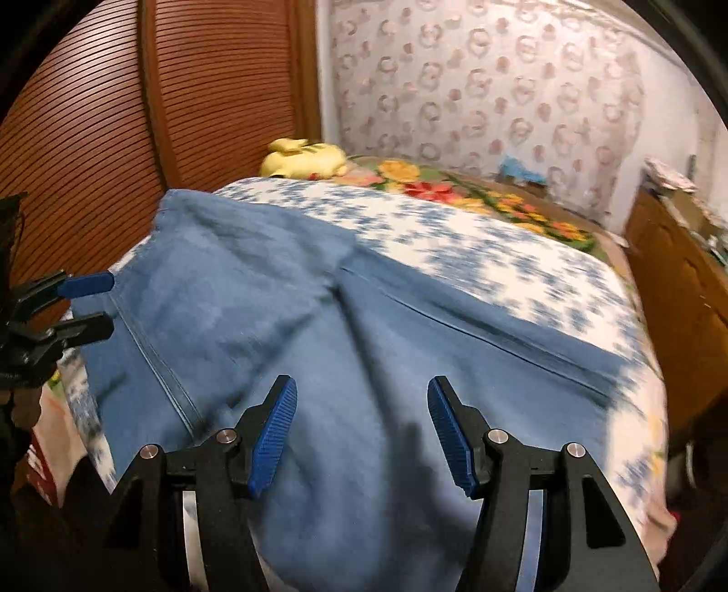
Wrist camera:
proximity winner the spot at pixel (409, 370) vs the spot at pixel (492, 490): spot at pixel (492, 490)
the spot at pixel (364, 226) distance from lens (centimetres): 32
depth of the spot at pixel (444, 116) (centimetres): 154
depth order the spot at pixel (515, 150) vs the spot at pixel (155, 125) - farther: spot at pixel (515, 150)
range the spot at pixel (364, 226) to the spot at pixel (421, 99) (centimetres): 185
